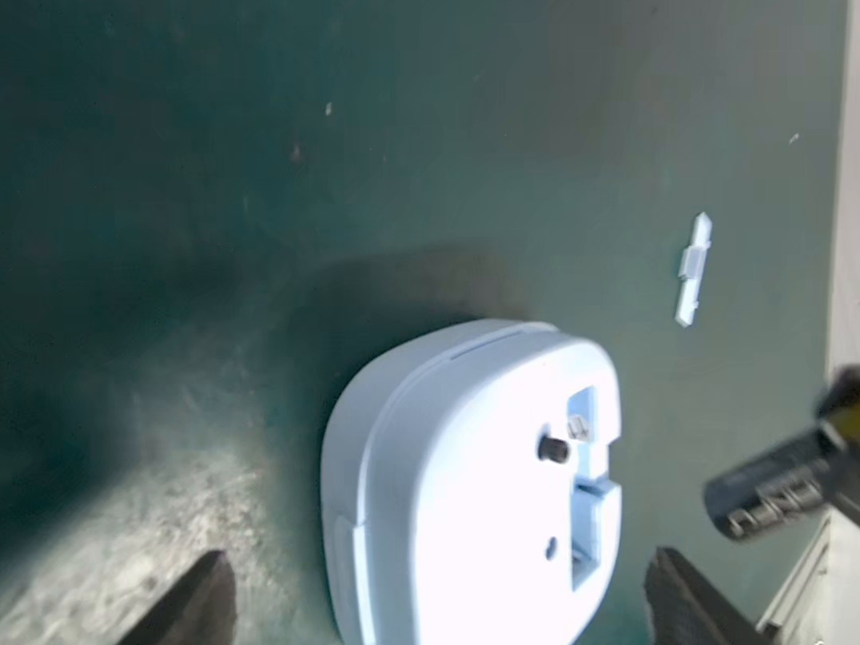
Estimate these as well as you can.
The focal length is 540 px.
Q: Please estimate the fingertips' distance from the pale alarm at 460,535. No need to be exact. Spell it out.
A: three centimetres
